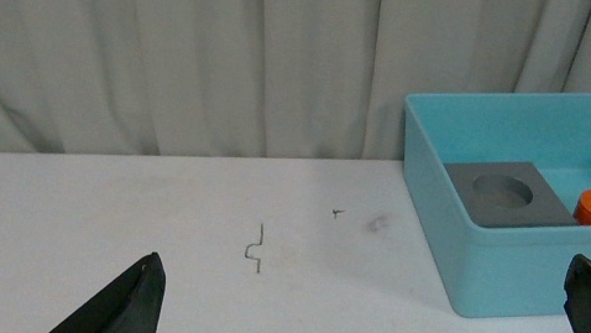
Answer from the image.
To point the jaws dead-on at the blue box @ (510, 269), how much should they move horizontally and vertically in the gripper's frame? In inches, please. 5.6 inches right; 7.5 inches down
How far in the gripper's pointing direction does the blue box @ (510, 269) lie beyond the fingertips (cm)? 20.2 centimeters
